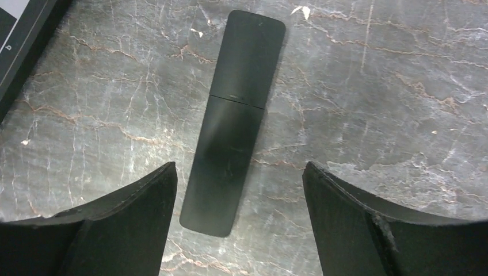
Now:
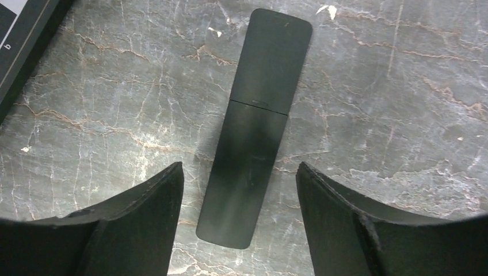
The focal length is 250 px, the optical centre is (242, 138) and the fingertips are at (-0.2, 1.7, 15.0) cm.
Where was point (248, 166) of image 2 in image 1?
[228, 158]
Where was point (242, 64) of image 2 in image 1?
[221, 62]
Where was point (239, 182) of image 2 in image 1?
[219, 173]
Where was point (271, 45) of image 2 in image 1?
[247, 44]
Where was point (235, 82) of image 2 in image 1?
[214, 79]
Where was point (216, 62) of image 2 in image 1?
[198, 61]
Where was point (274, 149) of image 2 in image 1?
[253, 142]
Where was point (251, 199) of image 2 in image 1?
[232, 189]
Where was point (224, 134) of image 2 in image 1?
[205, 128]
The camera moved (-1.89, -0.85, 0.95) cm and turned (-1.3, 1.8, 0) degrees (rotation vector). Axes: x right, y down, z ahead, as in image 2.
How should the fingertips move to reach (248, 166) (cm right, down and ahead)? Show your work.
Same point in image 1: (228, 158)
Lens distortion: small
Without the rotation = (228, 158) rotated by (1.3, -1.8, 0) degrees = (220, 152)
Parallax in x = 220 - 248 = -28 px
Pixels from centre = 220 - 242 = -22 px
Depth = (focal length * move right - pixels from centre * move ahead) / parallax = (250 * (-1.89) - (-22) * 0.95) / (-28) = (-472.5 - (-20.9)) / (-28) = -451.6 / (-28) = 16.1 cm
Right of the camera = (x - centre x) * depth / focal length = (248 - 242) * 16.1 / 250 = 0.4 cm
Down from the camera = (y - centre y) * depth / focal length = (166 - 138) * 16.1 / 250 = 1.8 cm
From the fingertips = (right, down, depth) - fingertips = (0.4, 1.8, 16.1) - (-0.2, 1.7, 15.0) = (0.6, 0.1, 1.1) cm
Between the fingers? maybe
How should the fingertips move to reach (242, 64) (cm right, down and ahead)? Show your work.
Same point in image 1: (221, 62)
Lens distortion: small
Without the rotation = (221, 62) rotated by (1.3, -1.8, 0) degrees = (213, 56)
Parallax in x = 213 - 242 = -29 px
Pixels from centre = 213 - 242 = -29 px
Depth = (focal length * move right - pixels from centre * move ahead) / parallax = (250 * (-1.89) - (-29) * 0.95) / (-29) = (-472.5 - (-27.55)) / (-29) = -444.95 / (-29) = 15.3 cm
Right of the camera = (x - centre x) * depth / focal length = (242 - 242) * 15.3 / 250 = 0.0 cm
Down from the camera = (y - centre y) * depth / focal length = (64 - 138) * 15.3 / 250 = -4.5 cm
From the fingertips = (right, down, depth) - fingertips = (0.0, -4.5, 15.3) - (-0.2, 1.7, 15.0) = (0.2, -6.2, 0.3) cm
Between the fingers? no
